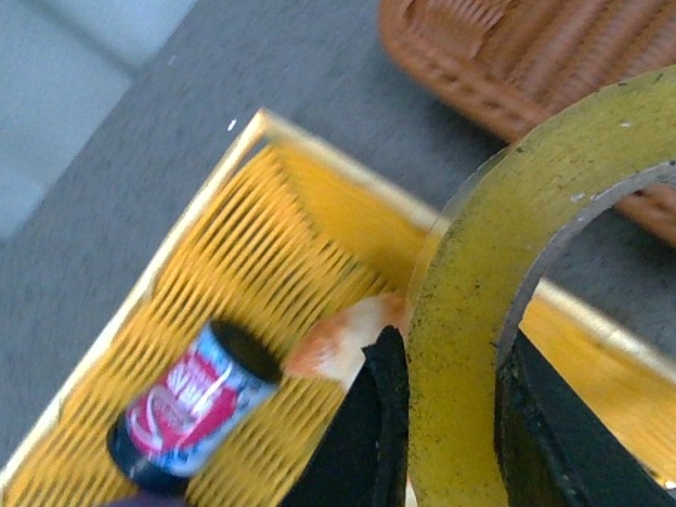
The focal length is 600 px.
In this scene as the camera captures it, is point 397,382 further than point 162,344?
No

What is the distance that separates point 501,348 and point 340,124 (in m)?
0.275

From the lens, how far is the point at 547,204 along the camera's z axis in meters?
0.091

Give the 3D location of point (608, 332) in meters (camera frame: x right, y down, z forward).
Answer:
(0.101, 0.030, 0.213)

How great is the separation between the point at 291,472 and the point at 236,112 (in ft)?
0.709

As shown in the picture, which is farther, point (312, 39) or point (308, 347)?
point (312, 39)

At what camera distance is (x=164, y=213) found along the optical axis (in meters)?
0.379

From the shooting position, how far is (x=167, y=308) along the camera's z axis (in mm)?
306

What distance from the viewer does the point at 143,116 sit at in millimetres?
403

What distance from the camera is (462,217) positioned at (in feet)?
0.307

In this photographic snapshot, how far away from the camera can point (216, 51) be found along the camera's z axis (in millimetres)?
396

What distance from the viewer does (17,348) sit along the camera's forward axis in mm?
392

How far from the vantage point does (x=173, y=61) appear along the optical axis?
0.407 metres

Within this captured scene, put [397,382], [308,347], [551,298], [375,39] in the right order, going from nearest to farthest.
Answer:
[397,382] → [551,298] → [308,347] → [375,39]

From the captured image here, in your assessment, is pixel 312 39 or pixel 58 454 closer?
pixel 58 454

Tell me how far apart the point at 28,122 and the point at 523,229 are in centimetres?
36.1

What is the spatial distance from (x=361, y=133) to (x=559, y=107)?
0.112 metres

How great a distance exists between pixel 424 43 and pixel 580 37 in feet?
0.303

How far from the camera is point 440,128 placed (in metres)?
0.328

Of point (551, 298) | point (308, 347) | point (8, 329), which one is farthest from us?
point (8, 329)

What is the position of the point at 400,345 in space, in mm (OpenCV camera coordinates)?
(10, 14, 92)

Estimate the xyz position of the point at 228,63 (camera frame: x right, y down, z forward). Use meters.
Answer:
(-0.071, -0.124, 0.390)

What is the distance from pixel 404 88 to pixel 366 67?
0.096 feet
